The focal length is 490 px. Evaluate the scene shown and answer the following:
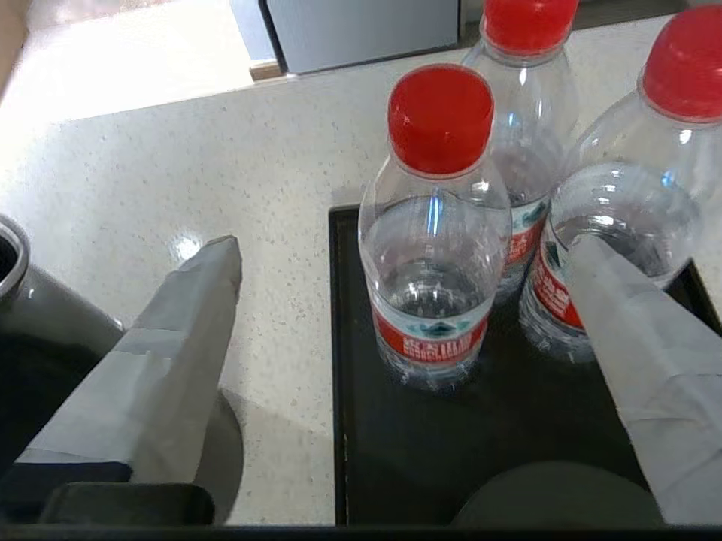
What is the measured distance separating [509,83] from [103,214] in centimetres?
37.5

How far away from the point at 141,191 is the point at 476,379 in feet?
1.095

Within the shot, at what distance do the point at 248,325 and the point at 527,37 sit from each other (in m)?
0.263

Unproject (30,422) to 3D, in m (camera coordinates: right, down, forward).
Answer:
(-0.103, 0.048, 0.150)

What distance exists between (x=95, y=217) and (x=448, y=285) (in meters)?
0.368

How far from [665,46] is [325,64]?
5.874 ft

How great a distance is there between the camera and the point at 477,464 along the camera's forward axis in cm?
28.8

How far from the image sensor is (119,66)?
2091 millimetres

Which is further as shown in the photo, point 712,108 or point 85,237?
point 85,237

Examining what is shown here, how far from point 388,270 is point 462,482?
165 millimetres

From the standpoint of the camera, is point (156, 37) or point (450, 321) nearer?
point (450, 321)

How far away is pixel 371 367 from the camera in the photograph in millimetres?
325

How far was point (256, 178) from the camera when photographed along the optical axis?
431mm

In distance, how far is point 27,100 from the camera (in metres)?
2.062

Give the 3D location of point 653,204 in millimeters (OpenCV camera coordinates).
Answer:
(112, -26, 186)

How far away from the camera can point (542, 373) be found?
307 millimetres

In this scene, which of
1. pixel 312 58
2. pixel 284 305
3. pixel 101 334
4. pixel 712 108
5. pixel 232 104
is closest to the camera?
pixel 712 108

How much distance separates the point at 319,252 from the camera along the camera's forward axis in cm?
38.4

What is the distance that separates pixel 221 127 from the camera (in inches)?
18.52

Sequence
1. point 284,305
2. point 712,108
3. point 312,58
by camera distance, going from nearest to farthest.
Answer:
point 712,108 < point 284,305 < point 312,58

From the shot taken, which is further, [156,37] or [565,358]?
[156,37]

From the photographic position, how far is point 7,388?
0.139 meters

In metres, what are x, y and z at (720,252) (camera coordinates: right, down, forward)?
(0.257, -0.013, 0.345)
